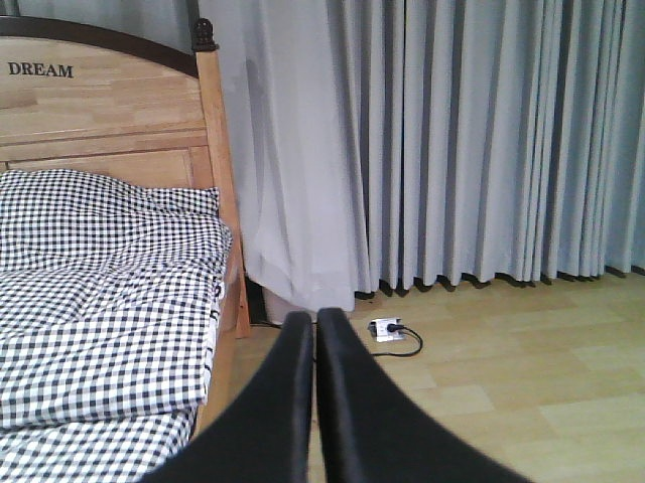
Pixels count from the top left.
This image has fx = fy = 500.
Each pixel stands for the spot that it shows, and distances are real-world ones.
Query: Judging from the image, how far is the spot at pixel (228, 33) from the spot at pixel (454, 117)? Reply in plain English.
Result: Going straight from the spot at pixel (228, 33) to the spot at pixel (454, 117) covers 88.2 cm.
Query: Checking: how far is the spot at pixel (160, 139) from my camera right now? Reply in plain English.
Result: Relative to the camera, the spot at pixel (160, 139) sits at a depth of 161.8 cm.
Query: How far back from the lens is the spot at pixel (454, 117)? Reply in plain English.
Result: The camera is separated from the spot at pixel (454, 117) by 191.1 cm.
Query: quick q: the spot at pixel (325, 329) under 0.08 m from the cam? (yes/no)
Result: No.
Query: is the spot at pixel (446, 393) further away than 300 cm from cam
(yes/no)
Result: No.
